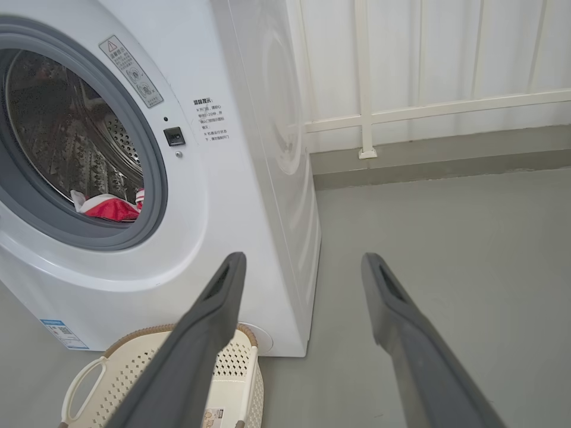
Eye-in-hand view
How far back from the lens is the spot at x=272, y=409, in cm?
50.6 centimeters
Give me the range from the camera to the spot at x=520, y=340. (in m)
0.512 meters
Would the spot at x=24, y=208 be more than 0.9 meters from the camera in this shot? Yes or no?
No
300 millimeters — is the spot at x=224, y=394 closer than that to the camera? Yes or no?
No
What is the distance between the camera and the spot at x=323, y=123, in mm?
1141 millimeters
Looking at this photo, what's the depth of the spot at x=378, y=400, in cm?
48.0 centimeters
